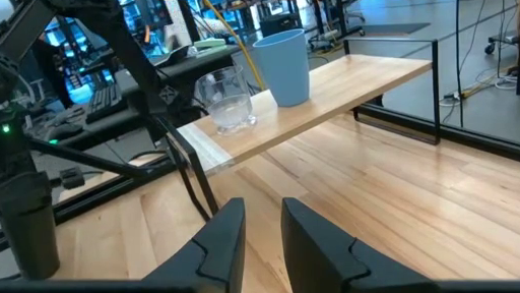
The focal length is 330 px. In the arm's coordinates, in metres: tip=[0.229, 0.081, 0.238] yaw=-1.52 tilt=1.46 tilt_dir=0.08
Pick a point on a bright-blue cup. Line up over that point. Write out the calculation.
Bright-blue cup: pixel (281, 65)
Where the gripper would land: below the picture
Gap right in the picture ≈ 0.042 m
Gap up in the picture ≈ 0.403 m
Picture right, in the arm's axes = (cos(yaw), sin(yaw)) = (cos(-1.52), sin(-1.52)) = (0.051, -0.999)
Picture up, in the arm's axes = (-sin(yaw), cos(yaw)) = (0.999, 0.051)
Move = gap right · picture right + gap up · picture up = 0.042 · (0.051, -0.999) + 0.403 · (0.999, 0.051) = (0.405, -0.021) m
Target = tip + move = (0.229, 0.081) + (0.405, -0.021) = (0.634, 0.060) m
Length of the move = √(0.405² + (-0.021)²) = 0.406 m
Lined up before the move (within 0.02 m)? 0.406 ≥ 0.02, so no
